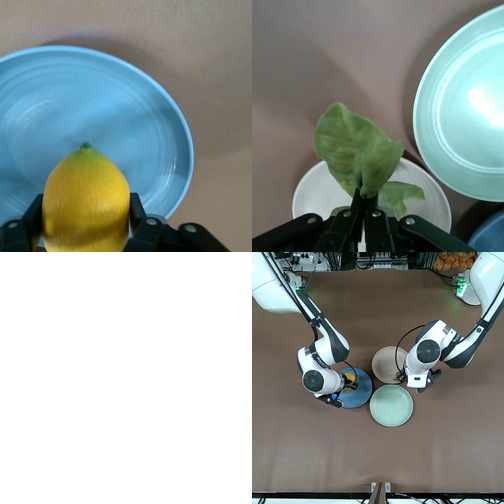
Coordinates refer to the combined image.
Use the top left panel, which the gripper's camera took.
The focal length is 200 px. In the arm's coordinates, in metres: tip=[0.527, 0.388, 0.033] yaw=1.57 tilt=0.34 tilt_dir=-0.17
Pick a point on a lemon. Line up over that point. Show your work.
Lemon: pixel (84, 195)
Where the gripper would land: (92, 171)
Error right in the image ≈ 0.004 m
Error up in the image ≈ 0.042 m (as if seen from straight overhead; perspective puts the point's pixel below the landing spot)
Image right, in the arm's axes = (cos(yaw), sin(yaw)) = (cos(1.57), sin(1.57)) = (0.001, 1.000)
Image up, in the arm's axes = (-sin(yaw), cos(yaw)) = (-1.000, 0.001)
Move = error right · image right + error up · image up = 0.004 · (0.001, 1.000) + 0.042 · (-1.000, 0.001) = (-0.042, 0.004) m
Target = tip + move = (0.527, 0.388) + (-0.042, 0.004) = (0.485, 0.392) m
Distance to move = √((-0.042)² + 0.004²) = 0.042 m
Already lined up (within 0.02 m)? 0.042 ≥ 0.02, so no
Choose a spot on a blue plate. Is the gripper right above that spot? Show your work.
Blue plate: pixel (63, 115)
Where the gripper would land: (92, 171)
Error right in the image ≈ -0.019 m
Error up in the image ≈ 0.064 m
Image right, in the arm's axes = (cos(yaw), sin(yaw)) = (cos(1.57), sin(1.57)) = (0.001, 1.000)
Image up, in the arm's axes = (-sin(yaw), cos(yaw)) = (-1.000, 0.001)
Move = error right · image right + error up · image up = -0.019 · (0.001, 1.000) + 0.064 · (-1.000, 0.001) = (-0.064, -0.019) m
Target = tip + move = (0.527, 0.388) + (-0.064, -0.019) = (0.463, 0.369) m
Distance to move = √((-0.064)² + (-0.019)²) = 0.067 m
Lined up (within 0.02 m)? 0.067 ≥ 0.02, so no
